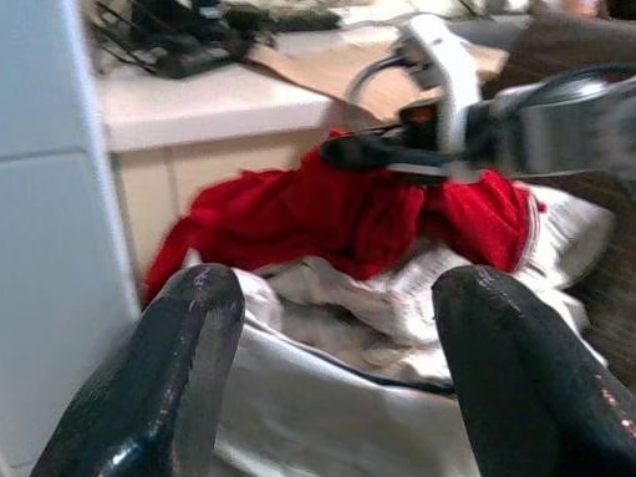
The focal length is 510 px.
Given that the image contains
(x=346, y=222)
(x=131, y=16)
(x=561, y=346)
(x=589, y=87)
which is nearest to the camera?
(x=561, y=346)

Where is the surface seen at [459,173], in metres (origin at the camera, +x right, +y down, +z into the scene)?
(0.095, -0.044, 0.346)

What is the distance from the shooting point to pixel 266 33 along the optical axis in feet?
3.168

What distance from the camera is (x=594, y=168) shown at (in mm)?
317

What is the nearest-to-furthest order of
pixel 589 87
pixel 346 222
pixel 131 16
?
pixel 589 87 → pixel 346 222 → pixel 131 16

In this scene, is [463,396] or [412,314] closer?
[463,396]

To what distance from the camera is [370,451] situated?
36.2 centimetres

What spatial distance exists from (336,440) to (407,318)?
0.108 meters

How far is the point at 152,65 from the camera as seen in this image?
810 mm

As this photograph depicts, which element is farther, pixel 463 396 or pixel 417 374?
pixel 417 374

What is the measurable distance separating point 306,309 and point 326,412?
116 millimetres

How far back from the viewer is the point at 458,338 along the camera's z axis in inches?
3.71

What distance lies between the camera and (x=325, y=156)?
15.60 inches

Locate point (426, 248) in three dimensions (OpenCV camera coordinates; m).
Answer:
(0.097, 0.009, 0.462)

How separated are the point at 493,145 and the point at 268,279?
224 millimetres

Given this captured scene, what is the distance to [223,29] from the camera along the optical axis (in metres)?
0.887

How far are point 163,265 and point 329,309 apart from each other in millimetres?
157

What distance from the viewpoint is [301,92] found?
755 millimetres

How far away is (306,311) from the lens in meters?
0.447

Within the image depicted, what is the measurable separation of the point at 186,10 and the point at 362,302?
2.292ft

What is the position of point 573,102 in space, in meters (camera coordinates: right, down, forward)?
(0.150, -0.080, 0.304)

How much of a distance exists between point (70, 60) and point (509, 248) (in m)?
0.393

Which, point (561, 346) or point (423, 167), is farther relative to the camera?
point (423, 167)
